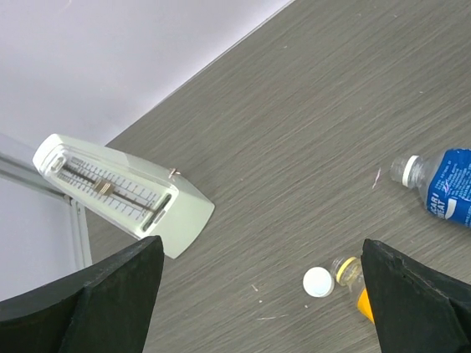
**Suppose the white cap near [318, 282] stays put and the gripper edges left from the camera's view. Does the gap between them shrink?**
no

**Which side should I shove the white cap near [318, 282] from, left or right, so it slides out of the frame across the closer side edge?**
left

